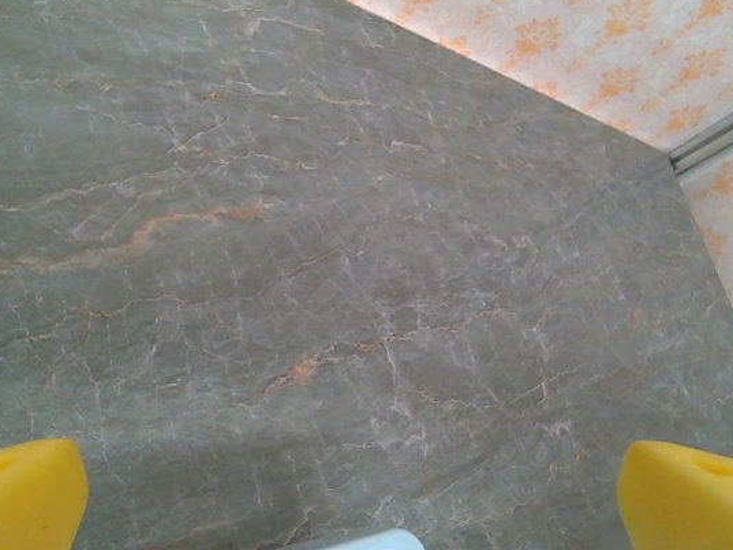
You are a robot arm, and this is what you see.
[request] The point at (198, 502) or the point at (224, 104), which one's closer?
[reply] point at (198, 502)
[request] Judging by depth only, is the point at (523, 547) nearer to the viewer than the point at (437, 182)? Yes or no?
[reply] yes
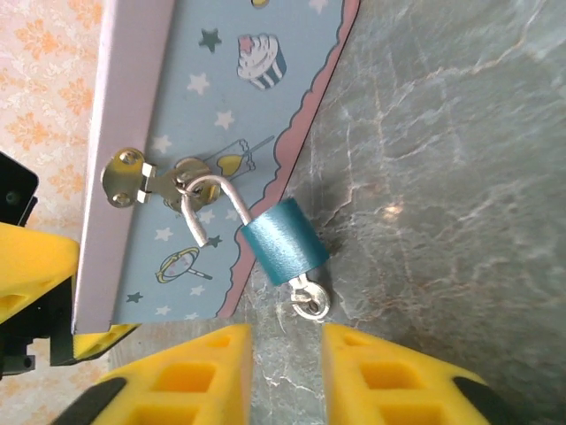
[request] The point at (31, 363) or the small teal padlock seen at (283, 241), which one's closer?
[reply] small teal padlock seen at (283, 241)
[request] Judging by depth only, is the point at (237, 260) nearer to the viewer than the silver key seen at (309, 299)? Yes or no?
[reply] no
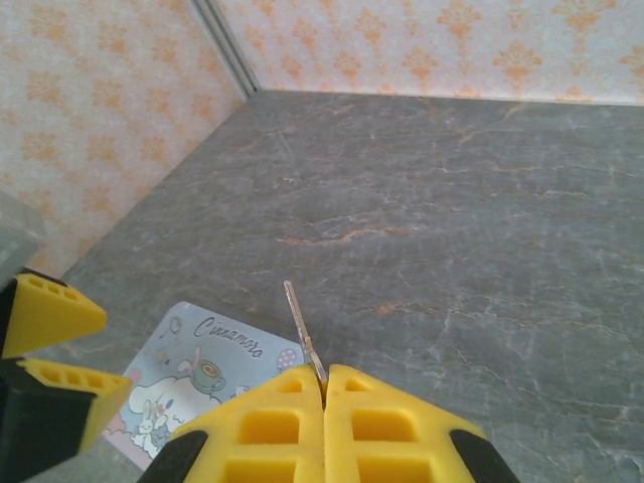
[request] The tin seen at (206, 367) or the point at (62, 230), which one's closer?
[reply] tin seen at (206, 367)
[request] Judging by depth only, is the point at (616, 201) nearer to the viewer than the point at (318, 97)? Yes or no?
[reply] yes
